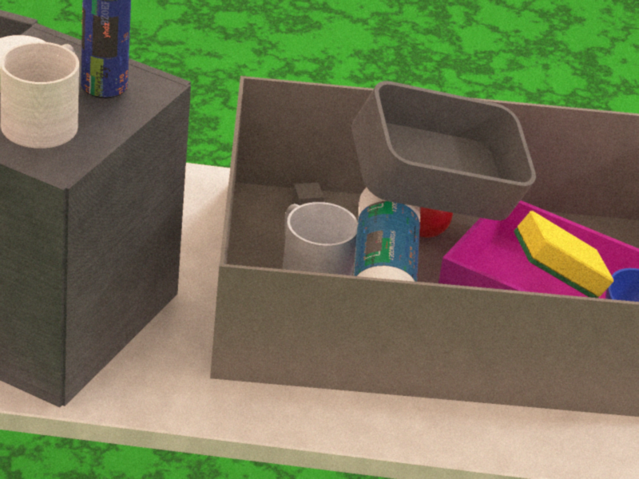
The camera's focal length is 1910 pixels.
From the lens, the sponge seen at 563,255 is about 224 centimetres away.
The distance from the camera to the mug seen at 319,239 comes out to 242 centimetres.
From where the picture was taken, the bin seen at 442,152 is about 241 centimetres away.
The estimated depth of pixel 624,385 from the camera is 225 centimetres.
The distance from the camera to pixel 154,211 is 223 centimetres.
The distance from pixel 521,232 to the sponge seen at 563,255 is 7 centimetres.
